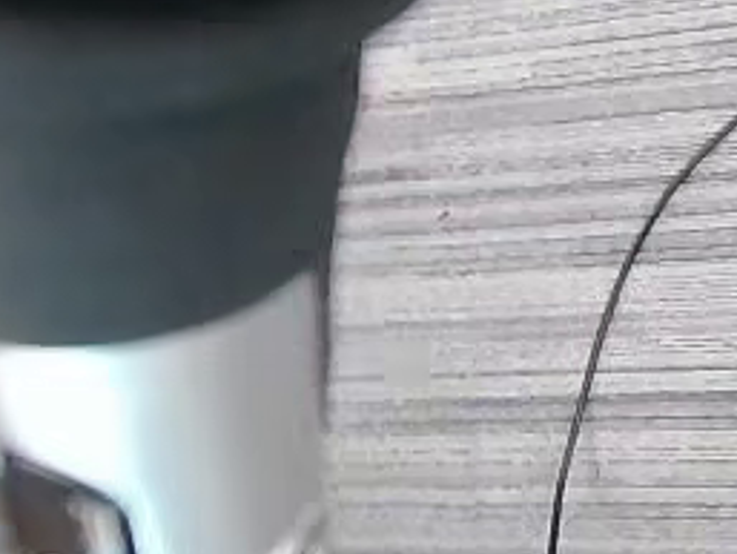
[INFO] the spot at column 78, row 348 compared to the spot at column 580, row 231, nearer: The spot at column 78, row 348
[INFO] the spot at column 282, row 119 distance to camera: 0.065 meters
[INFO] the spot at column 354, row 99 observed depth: 0.071 meters
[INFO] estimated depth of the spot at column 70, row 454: 0.075 meters
